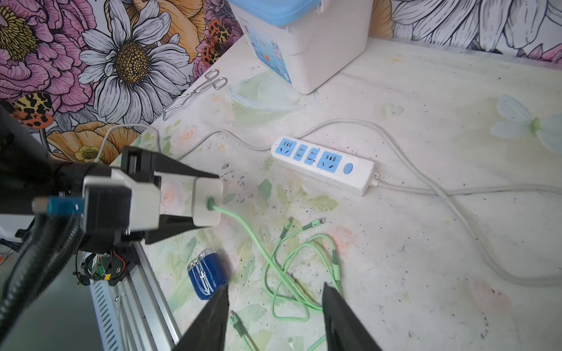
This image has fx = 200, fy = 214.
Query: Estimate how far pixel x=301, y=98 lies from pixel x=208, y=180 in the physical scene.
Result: 32.4 cm
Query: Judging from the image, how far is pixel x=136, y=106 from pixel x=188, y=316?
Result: 60.2 cm
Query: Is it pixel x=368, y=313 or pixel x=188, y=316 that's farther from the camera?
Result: Pixel x=188, y=316
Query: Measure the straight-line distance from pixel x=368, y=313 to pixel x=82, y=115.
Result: 80.7 cm
